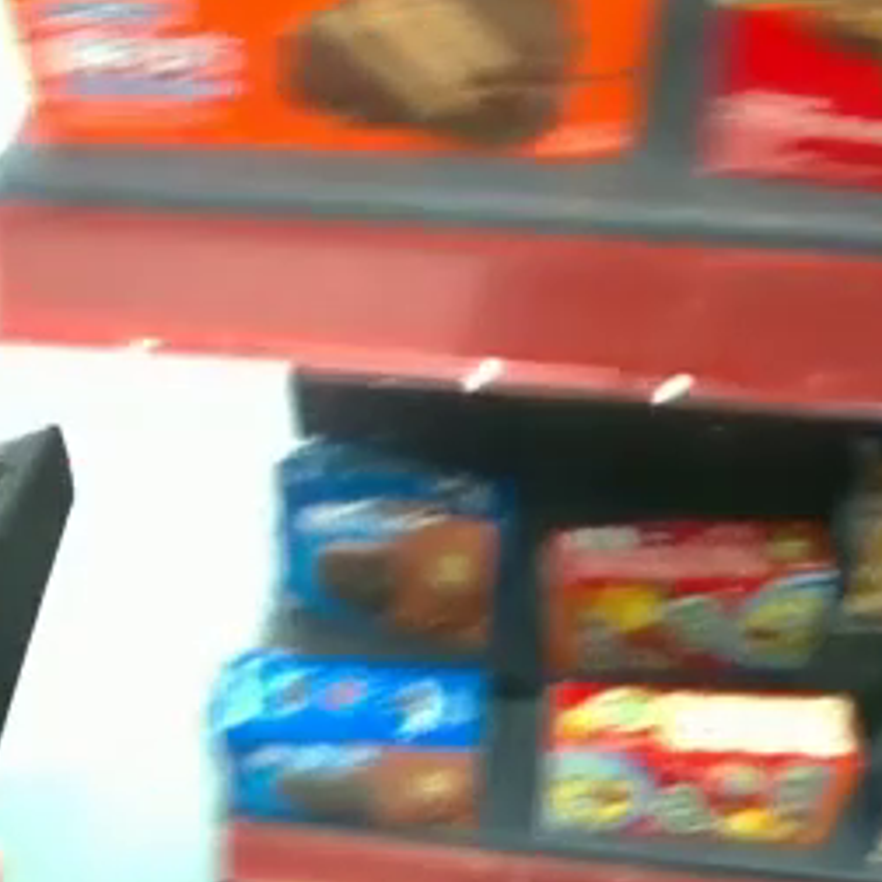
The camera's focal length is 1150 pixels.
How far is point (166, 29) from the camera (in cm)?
29.1
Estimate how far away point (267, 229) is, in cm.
29.8
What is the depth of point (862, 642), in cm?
64.9
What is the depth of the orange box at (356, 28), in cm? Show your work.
Real size ≈ 16.2 cm
Edges: (19, 28), (652, 28)
Size in the image = 652 - 19 = 633 px
Distance from the camera = focal length * real size / size in the image = 1150 * 16.2 / 633 = 29.4 cm
